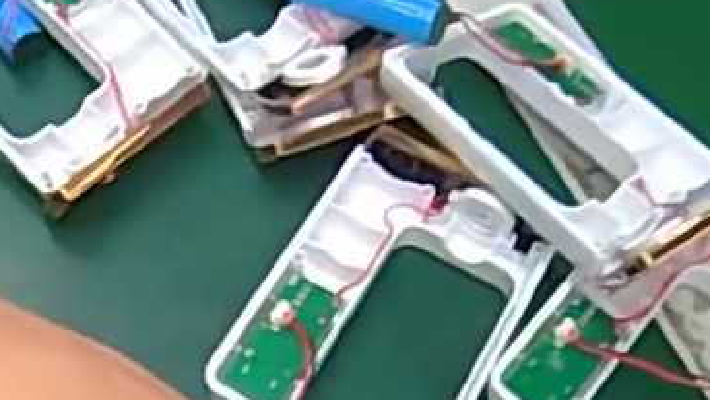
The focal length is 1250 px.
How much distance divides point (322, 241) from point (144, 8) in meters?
0.100

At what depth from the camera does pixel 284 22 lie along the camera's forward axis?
397 mm

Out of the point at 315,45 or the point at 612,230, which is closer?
the point at 612,230

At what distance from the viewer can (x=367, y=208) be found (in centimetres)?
38.5

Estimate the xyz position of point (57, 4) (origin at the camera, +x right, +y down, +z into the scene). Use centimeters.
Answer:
(-9.6, -6.3, 39.9)

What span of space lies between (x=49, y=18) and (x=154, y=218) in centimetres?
7.6

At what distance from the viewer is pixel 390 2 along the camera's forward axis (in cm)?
38.2

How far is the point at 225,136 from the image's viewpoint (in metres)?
0.396

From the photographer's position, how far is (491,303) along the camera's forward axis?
375 millimetres

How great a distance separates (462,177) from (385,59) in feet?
0.142

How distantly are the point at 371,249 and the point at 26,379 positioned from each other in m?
0.187

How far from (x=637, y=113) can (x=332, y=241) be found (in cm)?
10.6

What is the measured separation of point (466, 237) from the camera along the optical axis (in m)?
0.382

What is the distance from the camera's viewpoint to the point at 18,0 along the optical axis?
39.9 centimetres

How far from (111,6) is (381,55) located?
0.092 metres

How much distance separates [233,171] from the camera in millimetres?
391

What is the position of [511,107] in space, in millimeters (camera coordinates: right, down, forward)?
(50, -30, 406)

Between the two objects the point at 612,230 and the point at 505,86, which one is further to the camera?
the point at 505,86

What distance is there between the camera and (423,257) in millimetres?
379

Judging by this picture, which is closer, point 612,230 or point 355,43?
point 612,230

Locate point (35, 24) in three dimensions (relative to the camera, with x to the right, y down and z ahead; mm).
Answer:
(-104, -57, 401)
